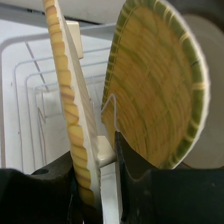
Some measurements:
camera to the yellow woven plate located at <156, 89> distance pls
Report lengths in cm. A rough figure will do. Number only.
18

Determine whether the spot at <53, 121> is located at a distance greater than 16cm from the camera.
yes

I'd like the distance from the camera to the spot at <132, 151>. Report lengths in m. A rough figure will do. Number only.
0.10

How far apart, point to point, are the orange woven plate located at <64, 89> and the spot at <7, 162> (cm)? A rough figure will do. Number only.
26

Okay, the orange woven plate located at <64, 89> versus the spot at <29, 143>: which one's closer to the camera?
orange woven plate located at <64, 89>

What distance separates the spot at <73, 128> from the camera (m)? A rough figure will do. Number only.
0.08

